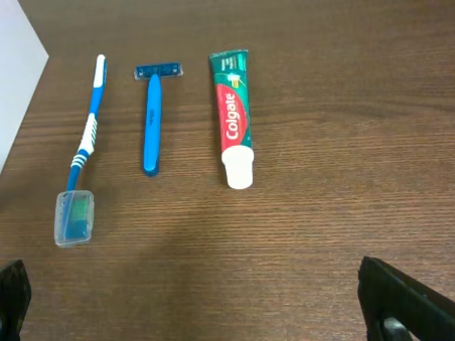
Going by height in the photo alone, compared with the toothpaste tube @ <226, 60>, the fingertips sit lower.
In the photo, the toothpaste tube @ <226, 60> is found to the right of the gripper.
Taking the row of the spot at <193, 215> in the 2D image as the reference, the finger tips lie below it.
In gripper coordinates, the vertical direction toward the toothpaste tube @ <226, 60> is up.
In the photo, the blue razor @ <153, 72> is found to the left of the gripper.
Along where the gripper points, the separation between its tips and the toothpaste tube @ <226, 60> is 22.2 centimetres.
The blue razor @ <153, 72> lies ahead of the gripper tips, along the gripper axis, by 23.3 centimetres.
